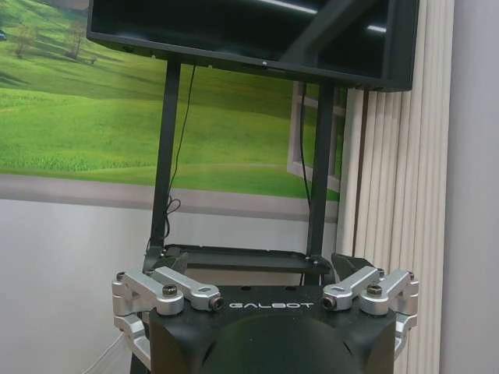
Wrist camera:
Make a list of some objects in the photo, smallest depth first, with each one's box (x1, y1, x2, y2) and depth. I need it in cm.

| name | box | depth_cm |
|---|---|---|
| black metal tv stand | [143, 58, 334, 285] | 90.5 |
| black television | [87, 0, 419, 91] | 91.8 |
| green landscape mural | [0, 0, 305, 198] | 102.8 |
| beige curtain | [337, 0, 454, 374] | 103.0 |

